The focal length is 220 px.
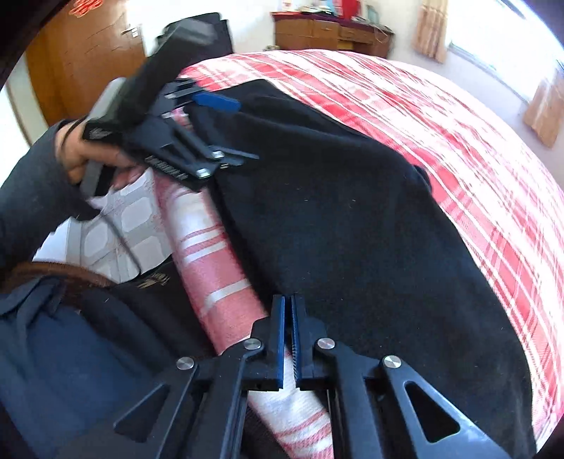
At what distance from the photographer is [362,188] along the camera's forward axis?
0.165 metres

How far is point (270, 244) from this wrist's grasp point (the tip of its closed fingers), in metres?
0.039

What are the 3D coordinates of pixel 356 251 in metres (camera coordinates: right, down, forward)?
(0.049, 0.006, 0.142)

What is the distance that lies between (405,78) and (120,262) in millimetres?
1403

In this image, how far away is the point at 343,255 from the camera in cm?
14.1

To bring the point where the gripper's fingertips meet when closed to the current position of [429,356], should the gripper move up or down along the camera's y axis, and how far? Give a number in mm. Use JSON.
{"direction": "down", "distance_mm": 39}

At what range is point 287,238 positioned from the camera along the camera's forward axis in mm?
145

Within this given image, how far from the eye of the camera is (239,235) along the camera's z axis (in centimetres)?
15.3

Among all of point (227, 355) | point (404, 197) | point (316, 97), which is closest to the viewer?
point (227, 355)

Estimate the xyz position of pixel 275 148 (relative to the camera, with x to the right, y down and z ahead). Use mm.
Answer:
(-9, -91, 196)

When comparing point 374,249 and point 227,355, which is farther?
point 374,249

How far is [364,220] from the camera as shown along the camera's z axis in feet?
0.498

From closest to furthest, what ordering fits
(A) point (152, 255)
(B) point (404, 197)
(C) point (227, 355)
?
(C) point (227, 355) → (B) point (404, 197) → (A) point (152, 255)

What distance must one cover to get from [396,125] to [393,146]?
0.215ft

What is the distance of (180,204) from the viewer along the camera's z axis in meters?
0.177

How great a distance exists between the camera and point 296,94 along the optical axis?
11.36 inches

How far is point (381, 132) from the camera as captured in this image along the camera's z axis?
0.235m

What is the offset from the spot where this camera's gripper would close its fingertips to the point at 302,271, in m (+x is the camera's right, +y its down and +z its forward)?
(0.010, -0.018, 0.005)

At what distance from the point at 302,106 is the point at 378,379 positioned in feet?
0.904

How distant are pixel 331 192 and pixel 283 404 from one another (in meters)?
0.153

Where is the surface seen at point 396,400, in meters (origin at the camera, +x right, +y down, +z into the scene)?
(0.032, 0.046, 0.044)

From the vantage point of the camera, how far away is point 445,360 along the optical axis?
0.102 meters

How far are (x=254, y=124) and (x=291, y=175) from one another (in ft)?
0.281

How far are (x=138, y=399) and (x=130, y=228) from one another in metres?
1.185

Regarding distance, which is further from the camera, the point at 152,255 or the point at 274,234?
the point at 152,255

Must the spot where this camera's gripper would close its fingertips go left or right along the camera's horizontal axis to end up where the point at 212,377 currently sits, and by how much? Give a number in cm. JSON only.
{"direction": "left", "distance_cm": 2.5}

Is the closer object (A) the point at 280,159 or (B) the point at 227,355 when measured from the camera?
(B) the point at 227,355
